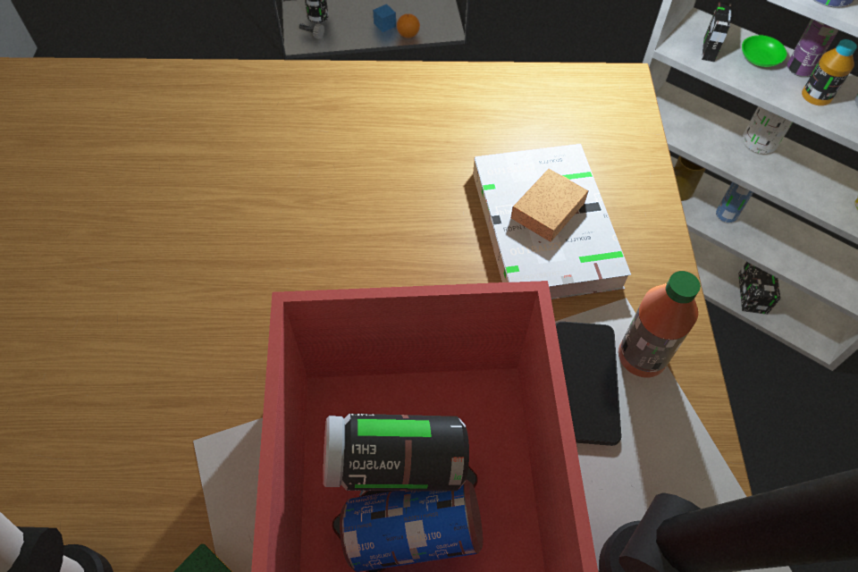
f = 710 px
the book located at x=575, y=247 to the can located at x=409, y=527 depth separation ... 23.6 cm
the bottle located at x=660, y=325 to the jar located at x=395, y=452 depth separation ... 11.8 cm
the surface at x=613, y=159 to the surface at x=477, y=310 depth separation ... 29.3 cm
the surface at x=481, y=476 to the surface at x=374, y=557 depth separation ... 10.6 cm
